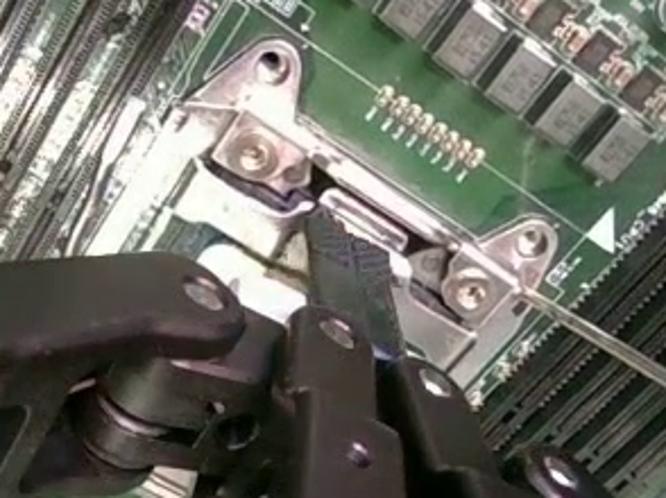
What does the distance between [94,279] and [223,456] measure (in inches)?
1.12

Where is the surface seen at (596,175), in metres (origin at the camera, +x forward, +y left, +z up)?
(0.156, -0.044, 0.012)

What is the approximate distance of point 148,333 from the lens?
10.0 centimetres

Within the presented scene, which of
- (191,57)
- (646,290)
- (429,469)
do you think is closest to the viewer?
(429,469)

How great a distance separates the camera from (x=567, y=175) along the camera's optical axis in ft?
0.529

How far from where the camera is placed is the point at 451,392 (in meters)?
0.127

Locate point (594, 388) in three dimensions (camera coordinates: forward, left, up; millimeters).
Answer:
(179, -51, -28)

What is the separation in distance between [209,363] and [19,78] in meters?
0.065

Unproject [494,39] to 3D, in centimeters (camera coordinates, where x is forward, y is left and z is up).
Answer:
(14.4, -2.4, 3.2)

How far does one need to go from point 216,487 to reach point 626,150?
0.285 ft

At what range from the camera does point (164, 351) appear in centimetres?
10.5

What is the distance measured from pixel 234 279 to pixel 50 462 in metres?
0.060

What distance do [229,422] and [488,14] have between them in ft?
0.243

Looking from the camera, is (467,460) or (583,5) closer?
(467,460)

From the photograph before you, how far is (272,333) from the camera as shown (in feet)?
0.412

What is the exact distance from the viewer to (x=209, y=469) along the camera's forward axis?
0.369ft

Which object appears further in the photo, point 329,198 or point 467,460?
point 329,198

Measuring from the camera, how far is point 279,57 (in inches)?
5.92

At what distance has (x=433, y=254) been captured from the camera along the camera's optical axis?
164 millimetres

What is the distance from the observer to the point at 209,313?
11.0 centimetres

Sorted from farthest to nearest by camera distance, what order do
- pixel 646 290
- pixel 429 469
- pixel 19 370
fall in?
pixel 646 290
pixel 429 469
pixel 19 370

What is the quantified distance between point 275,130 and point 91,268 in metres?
0.054

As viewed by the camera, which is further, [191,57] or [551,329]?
[551,329]
